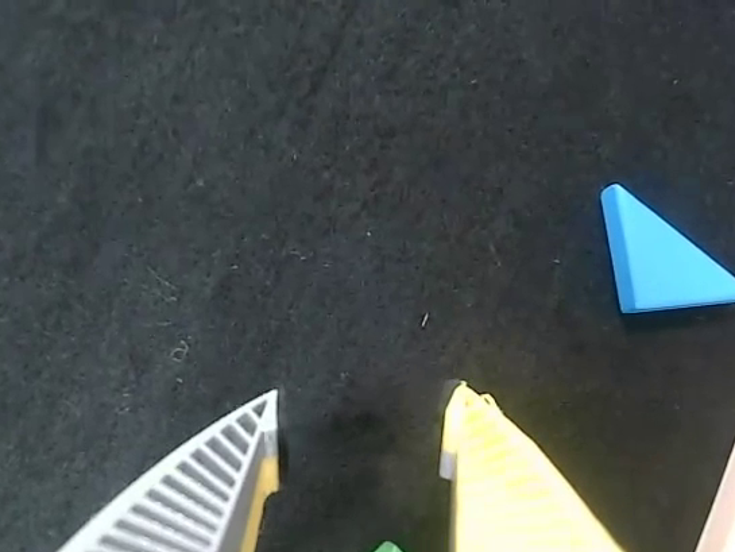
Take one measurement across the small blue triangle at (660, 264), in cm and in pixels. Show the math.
Actual size: about 2.5 cm
Endpoints: (623, 312), (683, 236)
Size in pixels = sqrt((683 - 623)^2 + (312 - 236)^2) = 97 px
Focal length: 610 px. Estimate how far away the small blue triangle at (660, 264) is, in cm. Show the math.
Distance from the camera = focal length * actual size / size in pixels = 610 * 2.5 / 97 = 15.7 cm
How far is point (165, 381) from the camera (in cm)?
15.4
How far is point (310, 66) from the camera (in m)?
0.168
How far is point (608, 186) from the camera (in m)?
0.171
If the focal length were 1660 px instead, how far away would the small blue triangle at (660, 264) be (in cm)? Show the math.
Distance from the camera = focal length * actual size / size in pixels = 1660 * 2.5 / 97 = 42.8 cm
